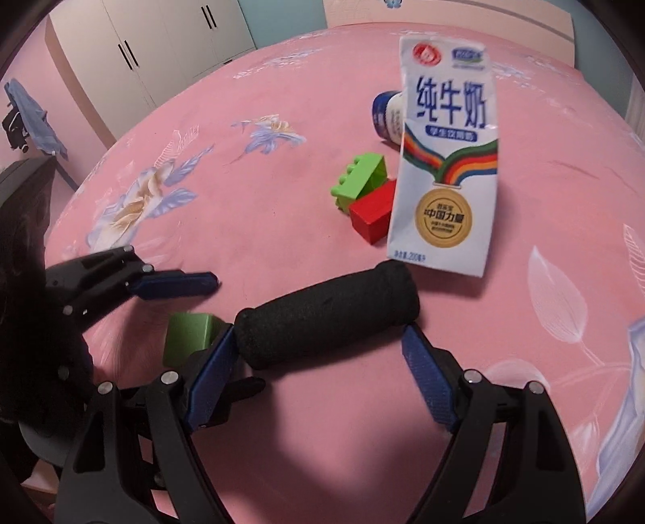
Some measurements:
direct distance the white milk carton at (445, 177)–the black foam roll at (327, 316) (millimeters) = 78
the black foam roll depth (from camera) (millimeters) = 100
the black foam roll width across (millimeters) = 30
